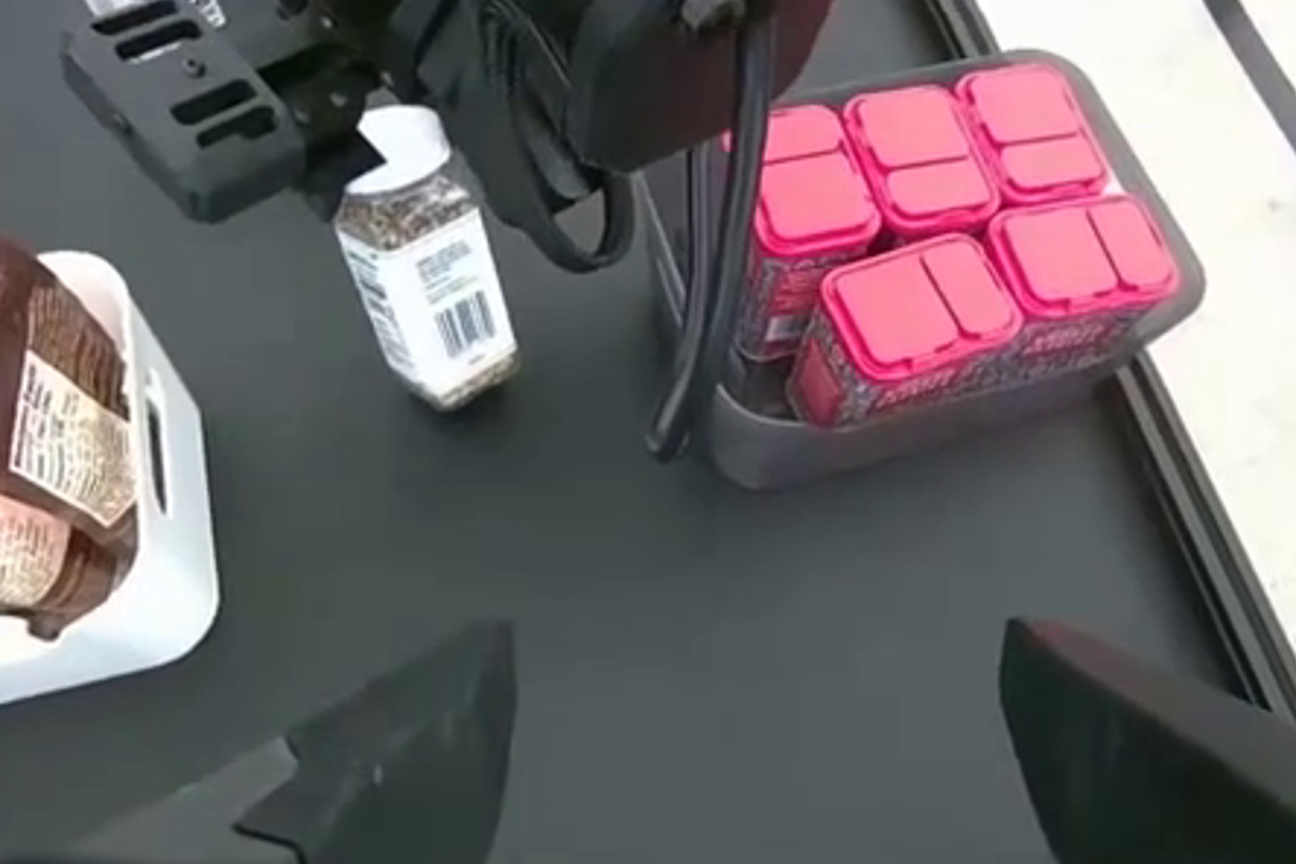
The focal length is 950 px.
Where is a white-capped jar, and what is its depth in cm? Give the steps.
Location: (413, 229)
Endpoints: (358, 281), (483, 233)
Span in pixels = √((483 − 358)² + (281 − 233)²) = 134 px
Physical span ≈ 4.8 cm
Depth = focal length × physical span / span in pixels = 950 × 4.8 / 134 = 34.0 cm
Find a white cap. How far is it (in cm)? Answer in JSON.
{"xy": [407, 135], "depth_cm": 31.5}
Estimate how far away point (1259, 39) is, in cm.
171.8
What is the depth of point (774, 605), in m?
0.384
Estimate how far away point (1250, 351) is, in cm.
145.4
